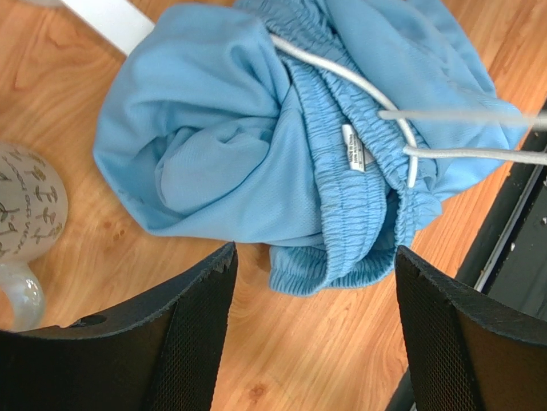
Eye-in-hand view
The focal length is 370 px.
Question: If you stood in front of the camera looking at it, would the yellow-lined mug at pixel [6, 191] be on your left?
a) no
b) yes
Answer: a) no

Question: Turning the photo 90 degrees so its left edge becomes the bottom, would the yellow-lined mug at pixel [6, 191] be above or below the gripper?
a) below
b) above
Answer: a) below

